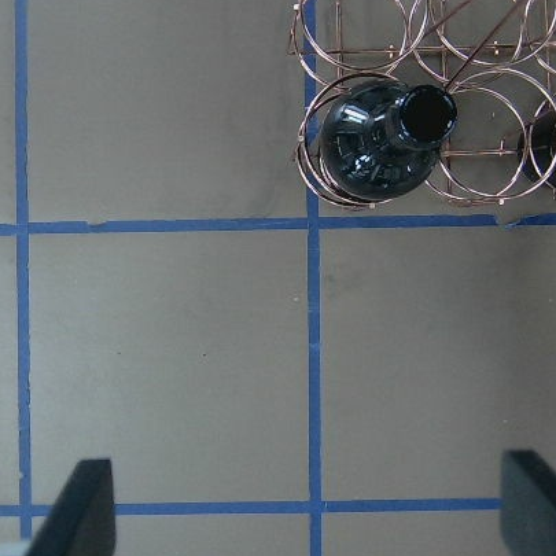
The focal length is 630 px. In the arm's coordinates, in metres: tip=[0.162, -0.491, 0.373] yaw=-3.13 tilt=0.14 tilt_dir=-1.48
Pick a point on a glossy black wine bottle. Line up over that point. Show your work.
Glossy black wine bottle: at (372, 147)
Going straight down, the gripper lands at: (277, 323)
Error right in the picture ≈ 0.051 m
Error up in the picture ≈ 0.114 m
Picture right, in the arm's axes = (cos(yaw), sin(yaw)) = (cos(-3.13), sin(-3.13)) = (-1.000, -0.012)
Picture up, in the arm's axes = (-sin(yaw), cos(yaw)) = (0.012, -1.000)
Move = error right × picture right + error up × picture up = 0.051 × (-1.000, -0.012) + 0.114 × (0.012, -1.000) = (-0.050, -0.115) m
New position = tip + move = (0.162, -0.491) + (-0.050, -0.115) = (0.112, -0.606) m
Distance to move = √((-0.050)² + (-0.115)²) = 0.125 m
Lined up already (within 0.02 m)? 0.125 ≥ 0.02, so no
